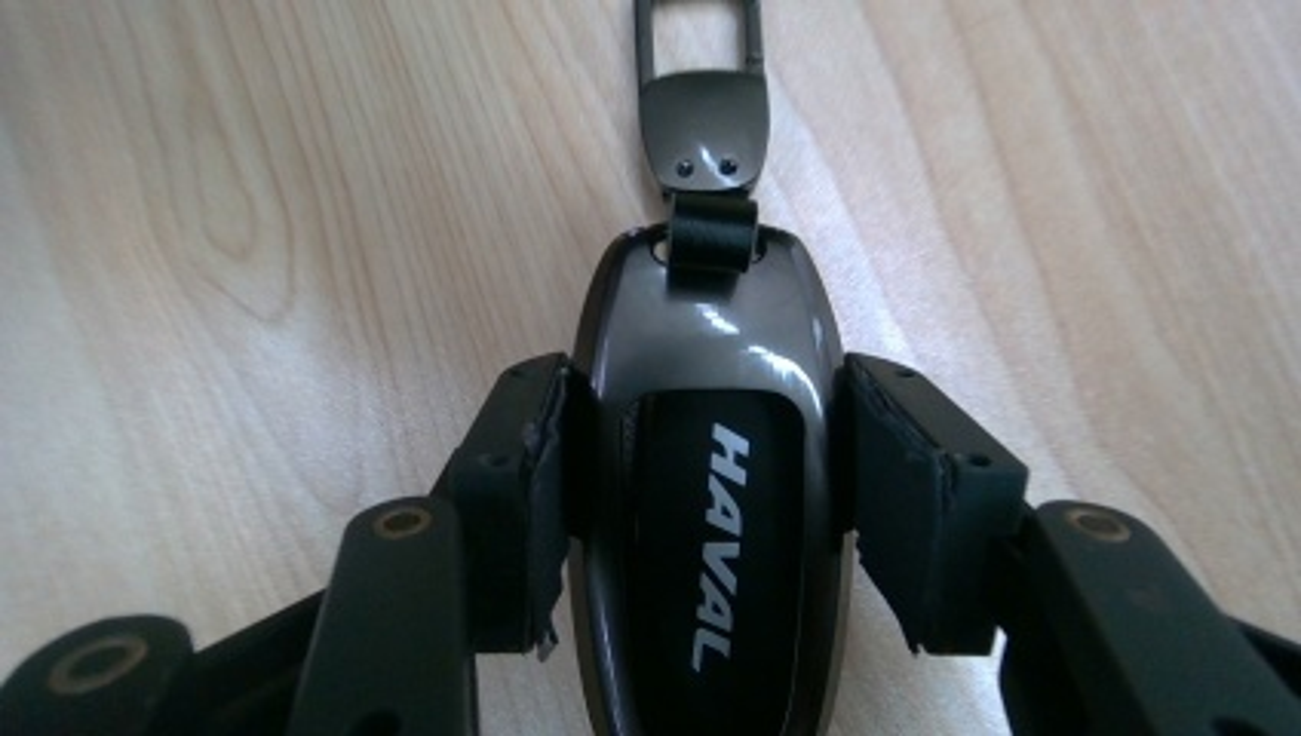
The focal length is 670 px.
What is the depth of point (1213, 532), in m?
0.11
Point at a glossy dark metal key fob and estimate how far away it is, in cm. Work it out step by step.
Location: (707, 559)
Edge pixels: (584, 479), (830, 479)
Size in pixels = 830 - 584 = 246 px
Actual size ≈ 3.1 cm
Depth = focal length × actual size / size in pixels = 670 × 3.1 / 246 = 8.4 cm
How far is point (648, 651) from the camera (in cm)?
8.6
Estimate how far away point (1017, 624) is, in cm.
6.5
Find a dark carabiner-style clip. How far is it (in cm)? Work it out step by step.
Location: (701, 111)
Edge pixels: (638, 98), (767, 93)
Size in pixels = √((767 - 638)² + (98 - 93)²) = 129 px
Actual size ≈ 2.1 cm
Depth = focal length × actual size / size in pixels = 670 × 2.1 / 129 = 10.9 cm
